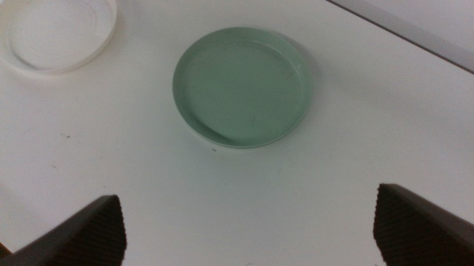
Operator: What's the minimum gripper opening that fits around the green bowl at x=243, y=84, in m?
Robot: 0.189 meters
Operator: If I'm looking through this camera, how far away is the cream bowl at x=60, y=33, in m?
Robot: 0.498 meters
